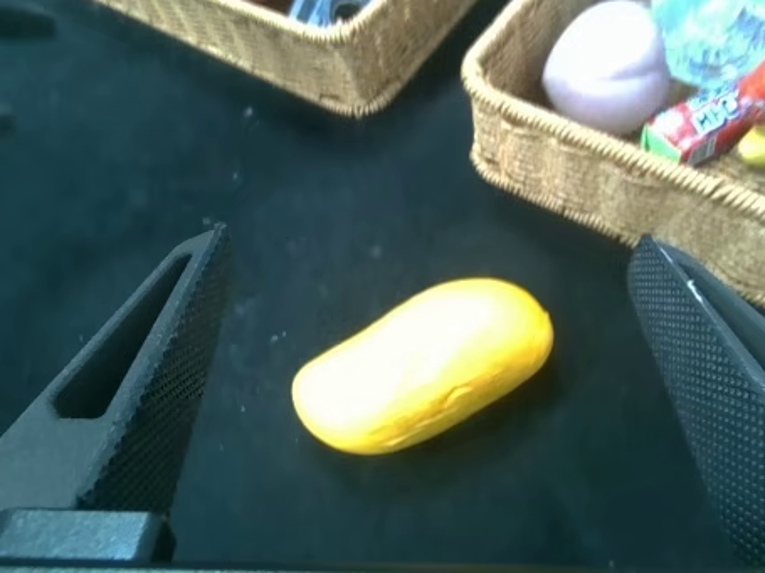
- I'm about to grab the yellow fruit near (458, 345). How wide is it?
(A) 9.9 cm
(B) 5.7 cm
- (B) 5.7 cm
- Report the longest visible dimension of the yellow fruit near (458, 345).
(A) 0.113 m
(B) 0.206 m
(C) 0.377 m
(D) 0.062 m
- (A) 0.113 m
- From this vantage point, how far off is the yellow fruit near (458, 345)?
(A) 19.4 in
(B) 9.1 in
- (B) 9.1 in
